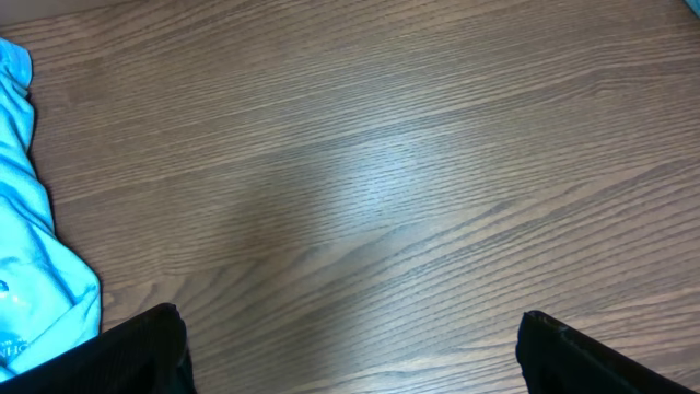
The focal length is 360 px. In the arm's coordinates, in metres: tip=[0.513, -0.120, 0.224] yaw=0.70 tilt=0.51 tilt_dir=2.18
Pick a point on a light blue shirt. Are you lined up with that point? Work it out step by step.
Light blue shirt: pixel (49, 285)
Spot straight below the gripper: (336, 249)
Gap right in the picture: about -0.237 m
Gap up in the picture: about -0.030 m
Picture right, in the arm's axes = (cos(yaw), sin(yaw)) = (cos(0.70), sin(0.70)) = (0.765, 0.644)
Picture up, in the arm's axes = (-sin(yaw), cos(yaw)) = (-0.644, 0.765)
Move = gap right * picture right + gap up * picture up = -0.237 * (0.765, 0.644) + (-0.030) * (-0.644, 0.765) = (-0.162, -0.176) m
Target = tip + move = (0.513, -0.120) + (-0.162, -0.176) = (0.351, -0.296) m
Length of the move = sqrt((-0.162)^2 + (-0.176)^2) = 0.239 m
Lined up (within 0.02 m)? 0.239 >= 0.02, so no
